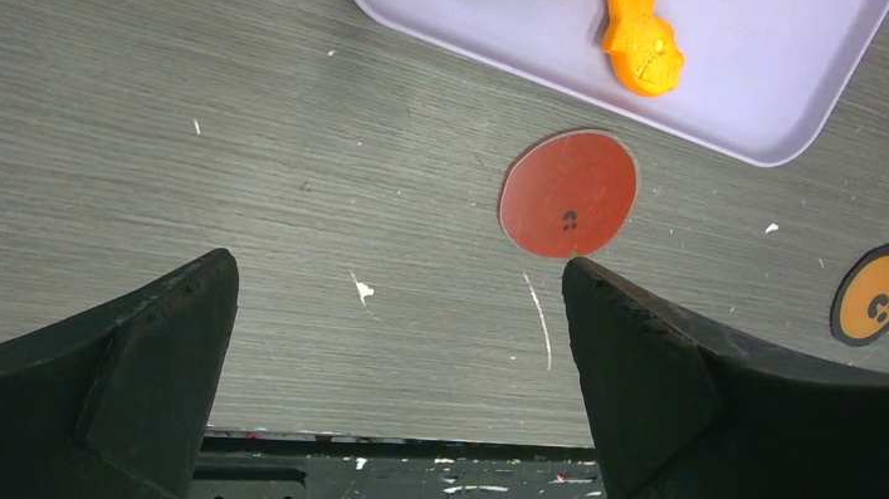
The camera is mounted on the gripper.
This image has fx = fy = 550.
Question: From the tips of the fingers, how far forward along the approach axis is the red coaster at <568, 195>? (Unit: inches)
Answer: 4.7 in

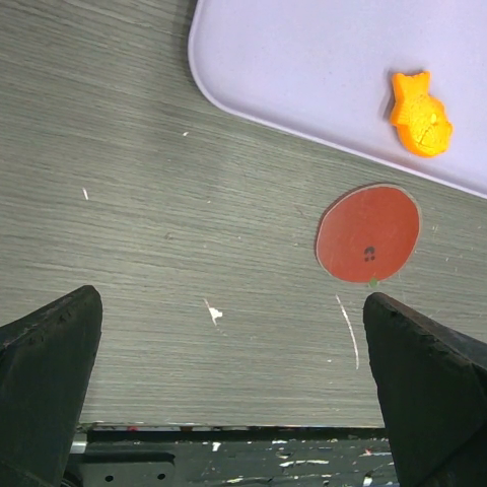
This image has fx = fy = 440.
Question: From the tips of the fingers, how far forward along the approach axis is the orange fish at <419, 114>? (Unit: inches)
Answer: 6.6 in

